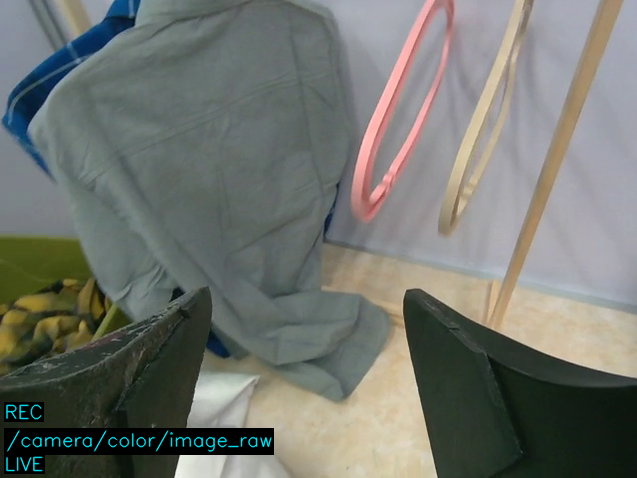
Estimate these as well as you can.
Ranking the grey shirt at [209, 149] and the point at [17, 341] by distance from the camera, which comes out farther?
the point at [17, 341]

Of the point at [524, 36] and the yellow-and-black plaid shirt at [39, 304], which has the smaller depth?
the point at [524, 36]

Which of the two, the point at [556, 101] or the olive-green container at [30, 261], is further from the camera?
the olive-green container at [30, 261]

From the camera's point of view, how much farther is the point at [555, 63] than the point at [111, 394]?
16.9 inches

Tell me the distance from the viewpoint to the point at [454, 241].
29.6 inches

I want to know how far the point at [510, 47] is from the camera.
9.7 inches

